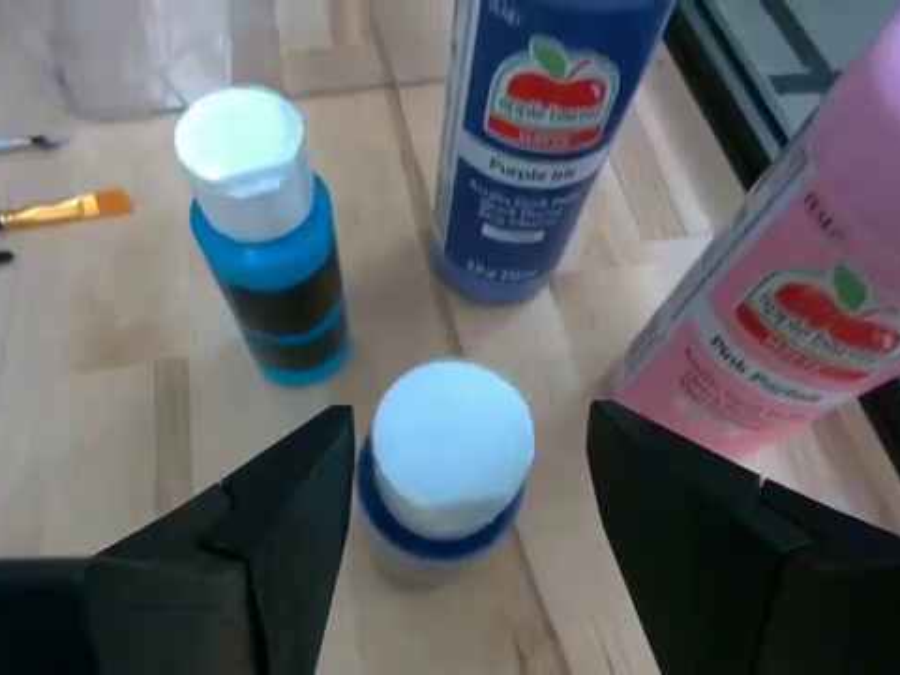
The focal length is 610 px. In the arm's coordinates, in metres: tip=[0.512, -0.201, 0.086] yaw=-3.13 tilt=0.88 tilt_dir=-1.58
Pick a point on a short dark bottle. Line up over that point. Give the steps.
Short dark bottle: pixel (447, 465)
Going straight down, the gripper lands at: (485, 436)
Gap right in the image ≈ -0.008 m
Gap up in the image ≈ -0.007 m
Image right, in the arm's axes = (cos(yaw), sin(yaw)) = (cos(-3.13), sin(-3.13)) = (-1.000, -0.012)
Image up, in the arm's axes = (-sin(yaw), cos(yaw)) = (0.012, -1.000)
Move = gap right × image right + gap up × image up = -0.008 × (-1.000, -0.012) + (-0.007) × (0.012, -1.000) = (0.008, 0.007) m
New position = tip + move = (0.512, -0.201) + (0.008, 0.007) = (0.520, -0.194) m
Distance to move = √(0.008² + 0.007²) = 0.011 m
Lined up before the move (within 0.02 m)? 0.011 < 0.02, so yes
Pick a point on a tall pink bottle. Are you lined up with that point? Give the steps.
Tall pink bottle: pixel (842, 282)
Going straight down, the gripper lands at: (485, 436)
Gap right in the image ≈ 0.062 m
Gap up in the image ≈ 0.022 m
Image right, in the arm's axes = (cos(yaw), sin(yaw)) = (cos(-3.13), sin(-3.13)) = (-1.000, -0.012)
Image up, in the arm's axes = (-sin(yaw), cos(yaw)) = (0.012, -1.000)
Move = gap right × image right + gap up × image up = 0.062 × (-1.000, -0.012) + 0.022 × (0.012, -1.000) = (-0.062, -0.023) m
New position = tip + move = (0.512, -0.201) + (-0.062, -0.023) = (0.450, -0.224) m
Distance to move = √((-0.062)² + (-0.023)²) = 0.066 m
Lined up (within 0.02 m)? 0.066 ≥ 0.02, so no
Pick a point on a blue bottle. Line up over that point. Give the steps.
Blue bottle: pixel (552, 132)
Going straight down, the gripper lands at: (485, 436)
Gap right in the image ≈ 0.019 m
Gap up in the image ≈ 0.078 m
Image right, in the arm's axes = (cos(yaw), sin(yaw)) = (cos(-3.13), sin(-3.13)) = (-1.000, -0.012)
Image up, in the arm's axes = (-sin(yaw), cos(yaw)) = (0.012, -1.000)
Move = gap right × image right + gap up × image up = 0.019 × (-1.000, -0.012) + 0.078 × (0.012, -1.000) = (-0.018, -0.078) m
New position = tip + move = (0.512, -0.201) + (-0.018, -0.078) = (0.494, -0.279) m
Distance to move = √((-0.018)² + (-0.078)²) = 0.080 m
Lined up before the move (within 0.02 m)? 0.080 ≥ 0.02, so no
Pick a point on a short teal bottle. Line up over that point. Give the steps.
Short teal bottle: pixel (265, 246)
Going straight down, the gripper lands at: (485, 436)
Gap right in the image ≈ -0.048 m
Gap up in the image ≈ 0.050 m
Image right, in the arm's axes = (cos(yaw), sin(yaw)) = (cos(-3.13), sin(-3.13)) = (-1.000, -0.012)
Image up, in the arm's axes = (-sin(yaw), cos(yaw)) = (0.012, -1.000)
Move = gap right × image right + gap up × image up = -0.048 × (-1.000, -0.012) + 0.050 × (0.012, -1.000) = (0.049, -0.049) m
New position = tip + move = (0.512, -0.201) + (0.049, -0.049) = (0.561, -0.250) m
Distance to move = √(0.049² + (-0.049)²) = 0.069 m
Lined up before the move (within 0.02 m)? 0.069 ≥ 0.02, so no
